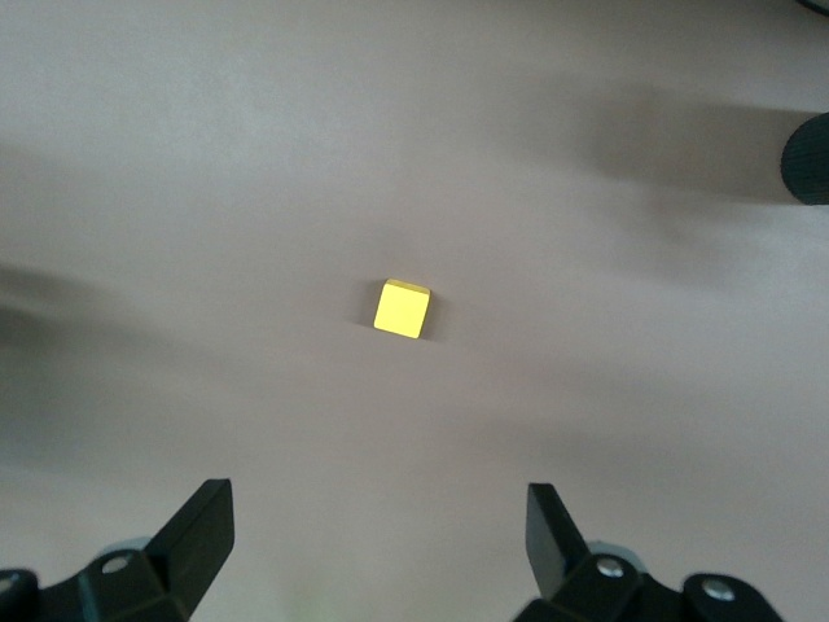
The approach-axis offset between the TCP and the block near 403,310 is 37 centimeters.
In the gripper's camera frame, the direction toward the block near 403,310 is up.
